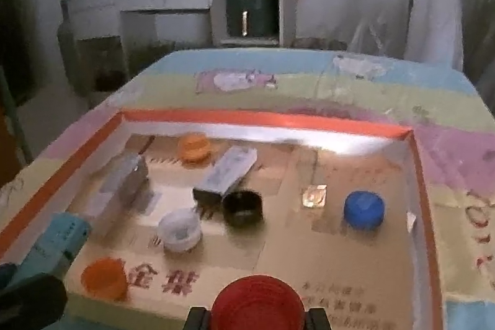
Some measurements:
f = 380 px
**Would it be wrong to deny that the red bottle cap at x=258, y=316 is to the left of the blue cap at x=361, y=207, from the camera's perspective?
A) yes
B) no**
A)

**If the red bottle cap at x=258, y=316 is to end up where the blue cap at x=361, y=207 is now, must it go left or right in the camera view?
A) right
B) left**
A)

